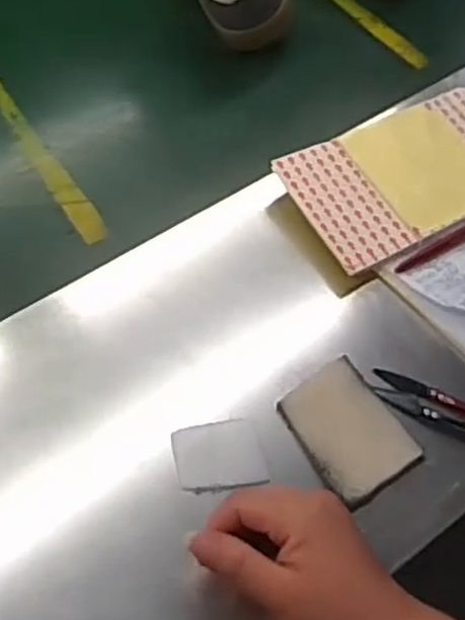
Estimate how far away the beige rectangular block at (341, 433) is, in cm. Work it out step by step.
Opposite edges: (305, 379), (387, 486)
True size ≈ 8.4 cm
Size in pixels = √((387 − 305)² + (486 − 379)²) = 135 px
Focal length ≈ 750 px
Distance from the camera = focal length × true size / size in pixels = 750 × 8.4 / 135 = 46.7 cm
